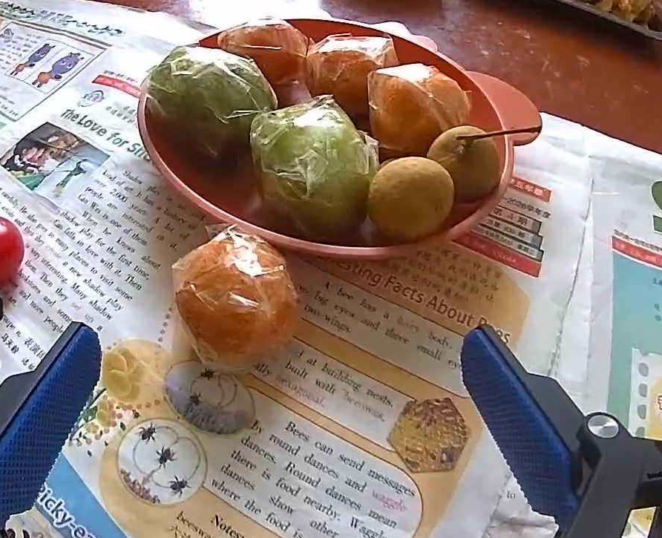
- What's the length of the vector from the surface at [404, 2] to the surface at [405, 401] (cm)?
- about 27.1 centimeters
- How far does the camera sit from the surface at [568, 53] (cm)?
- about 25.6 centimeters
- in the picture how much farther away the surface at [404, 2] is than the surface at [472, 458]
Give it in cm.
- about 15.4 centimeters
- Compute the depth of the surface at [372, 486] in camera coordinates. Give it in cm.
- about 12.2 centimeters
